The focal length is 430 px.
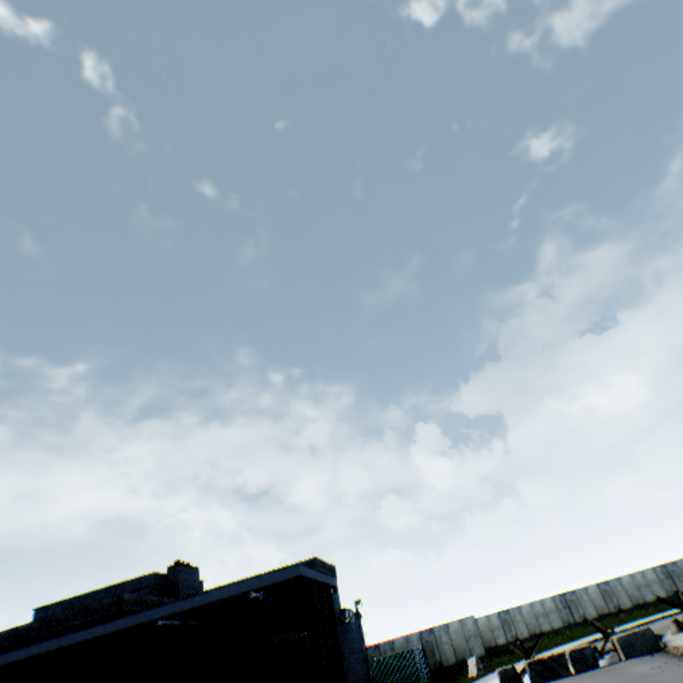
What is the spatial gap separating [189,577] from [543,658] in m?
18.9

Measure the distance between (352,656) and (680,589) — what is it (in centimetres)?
4031

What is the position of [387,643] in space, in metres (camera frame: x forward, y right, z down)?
(36.59, 4.12, 26.02)

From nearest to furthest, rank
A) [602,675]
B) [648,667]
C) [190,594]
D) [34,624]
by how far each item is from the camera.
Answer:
[648,667]
[602,675]
[34,624]
[190,594]

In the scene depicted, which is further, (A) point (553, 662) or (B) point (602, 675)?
(A) point (553, 662)

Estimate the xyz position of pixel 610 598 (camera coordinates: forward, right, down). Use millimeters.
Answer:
(43371, 28475, 27204)

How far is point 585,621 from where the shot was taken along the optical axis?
4296 cm

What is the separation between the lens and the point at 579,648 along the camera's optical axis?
18.5 m

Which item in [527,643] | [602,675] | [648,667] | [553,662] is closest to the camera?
[648,667]

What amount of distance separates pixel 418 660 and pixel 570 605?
23366 millimetres

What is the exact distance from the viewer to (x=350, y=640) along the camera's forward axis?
23.9 metres

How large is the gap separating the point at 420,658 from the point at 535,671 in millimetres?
17165

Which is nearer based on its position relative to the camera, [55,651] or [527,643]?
[55,651]

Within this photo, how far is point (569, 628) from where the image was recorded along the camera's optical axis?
4306 cm

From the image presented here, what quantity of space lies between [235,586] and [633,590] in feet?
152

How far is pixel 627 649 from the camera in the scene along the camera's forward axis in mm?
17958

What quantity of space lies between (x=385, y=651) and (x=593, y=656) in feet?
76.0

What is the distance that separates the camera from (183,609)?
17.7m

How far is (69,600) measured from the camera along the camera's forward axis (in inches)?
950

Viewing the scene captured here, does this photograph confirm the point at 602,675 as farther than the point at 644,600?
No

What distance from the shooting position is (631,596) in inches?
1694

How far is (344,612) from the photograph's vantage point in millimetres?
23004

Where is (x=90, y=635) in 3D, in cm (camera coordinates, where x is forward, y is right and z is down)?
(1813, -1007, 1202)
